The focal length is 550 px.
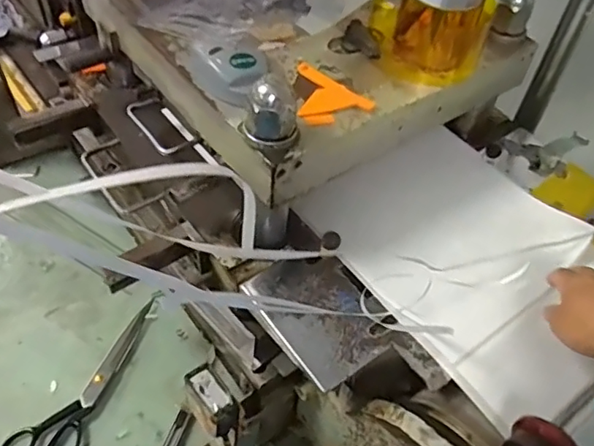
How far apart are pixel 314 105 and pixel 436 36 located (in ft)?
0.554

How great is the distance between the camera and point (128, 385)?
662 mm

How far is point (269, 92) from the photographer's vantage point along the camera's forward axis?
0.500 m

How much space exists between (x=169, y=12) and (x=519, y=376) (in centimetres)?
57.0

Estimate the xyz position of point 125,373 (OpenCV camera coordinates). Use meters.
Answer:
(-0.208, 0.183, 0.670)

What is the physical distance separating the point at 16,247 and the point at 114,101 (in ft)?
0.816

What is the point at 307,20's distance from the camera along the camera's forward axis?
0.681 m

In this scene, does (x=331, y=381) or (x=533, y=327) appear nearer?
(x=331, y=381)

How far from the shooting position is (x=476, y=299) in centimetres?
61.6

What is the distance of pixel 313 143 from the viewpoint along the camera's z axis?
1.779ft

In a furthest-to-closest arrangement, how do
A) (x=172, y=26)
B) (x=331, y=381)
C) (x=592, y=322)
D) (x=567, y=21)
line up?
(x=567, y=21) > (x=172, y=26) > (x=331, y=381) > (x=592, y=322)

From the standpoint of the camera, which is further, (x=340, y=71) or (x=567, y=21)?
(x=567, y=21)

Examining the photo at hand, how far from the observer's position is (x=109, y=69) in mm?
821

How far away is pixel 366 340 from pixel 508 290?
7.13 inches

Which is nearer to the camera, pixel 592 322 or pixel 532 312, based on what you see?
pixel 592 322

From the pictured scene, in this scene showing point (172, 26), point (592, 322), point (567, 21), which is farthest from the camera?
point (567, 21)

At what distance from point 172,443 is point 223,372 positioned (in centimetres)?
10.6

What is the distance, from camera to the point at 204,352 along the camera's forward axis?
0.695 meters

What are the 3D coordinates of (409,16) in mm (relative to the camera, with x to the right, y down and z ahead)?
(125, -229, 621)

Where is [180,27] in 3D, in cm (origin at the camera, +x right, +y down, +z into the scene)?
(-13.5, -22.8, 65.5)

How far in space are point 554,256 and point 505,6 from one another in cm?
30.1

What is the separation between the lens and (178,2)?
0.693 m

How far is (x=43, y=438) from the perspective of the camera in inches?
24.04
